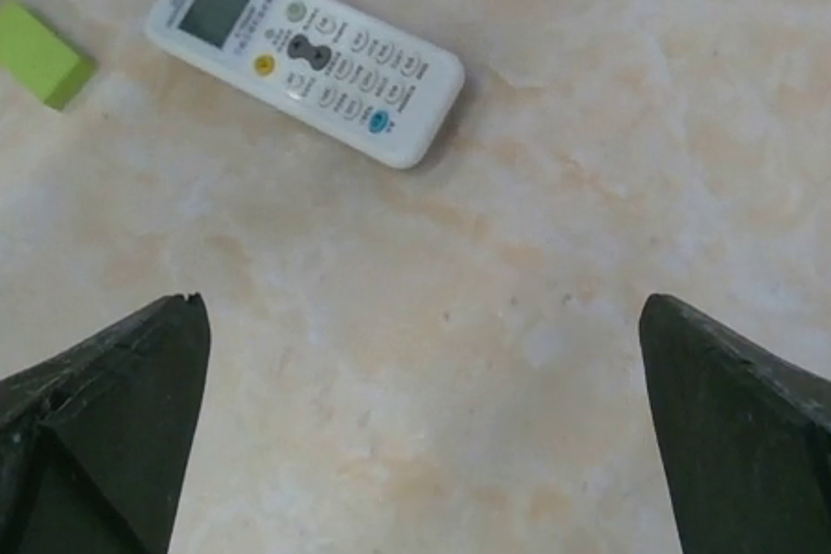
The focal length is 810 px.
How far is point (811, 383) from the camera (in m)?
0.102
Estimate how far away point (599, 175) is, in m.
0.308
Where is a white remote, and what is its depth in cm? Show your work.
Pixel: (354, 77)
Edges: (277, 108), (331, 0)
Apparent span = √((331 - 277)² + (108 - 0)²) = 121 px
True span ≈ 4.8 cm
Depth = focal length × true span / apparent span = 810 × 4.8 / 121 = 32.1 cm
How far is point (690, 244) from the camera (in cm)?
29.7
